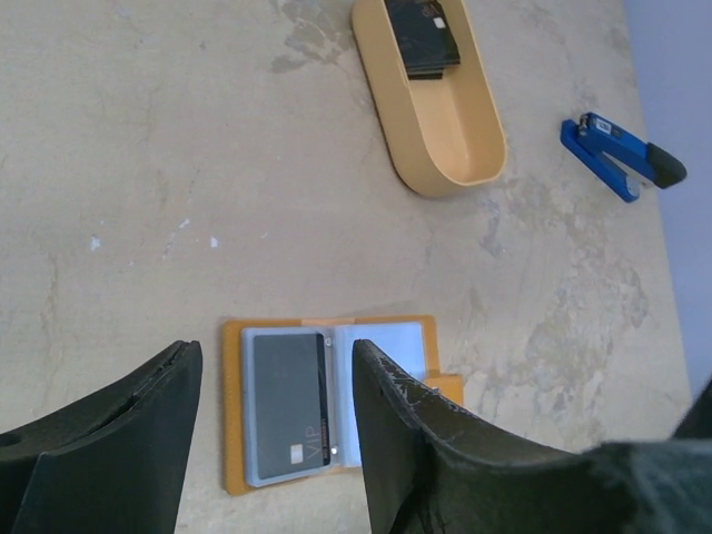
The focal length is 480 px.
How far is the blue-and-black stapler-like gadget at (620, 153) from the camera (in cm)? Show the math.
Actual span ≈ 5.8 cm
Endpoints: (601, 180), (633, 136)
Span in pixels = √((633 − 601)² + (180 − 136)²) = 54 px
Depth = focal length × actual span ÷ span in pixels = 480 × 5.8 ÷ 54 = 51.6 cm
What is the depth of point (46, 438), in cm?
7.2
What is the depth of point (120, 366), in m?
0.266
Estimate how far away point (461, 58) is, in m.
0.421
